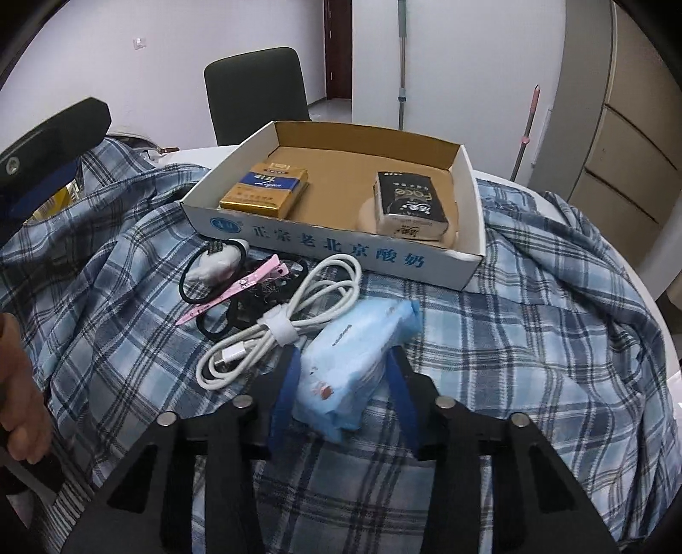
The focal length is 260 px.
* **camera range to the point at (518, 389):** 121mm
* **nearer of the point at (478, 179) and the point at (138, 236):** The point at (138, 236)
* **depth to the point at (323, 258):** 193mm
* **camera-to-point at (279, 238) distance:** 187mm
* **camera-to-point at (256, 388) distance:** 86mm
* **the point at (220, 230) distance from viewpoint:** 201mm
* **est. distance the point at (478, 179) to the point at (138, 236):** 397mm
